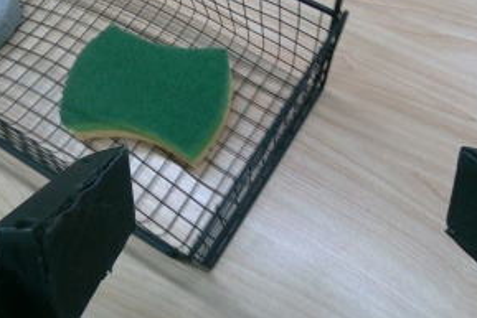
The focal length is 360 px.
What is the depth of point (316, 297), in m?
0.198
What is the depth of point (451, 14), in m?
0.281
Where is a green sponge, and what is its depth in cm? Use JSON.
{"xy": [147, 91], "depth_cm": 21.9}
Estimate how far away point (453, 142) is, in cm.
23.6
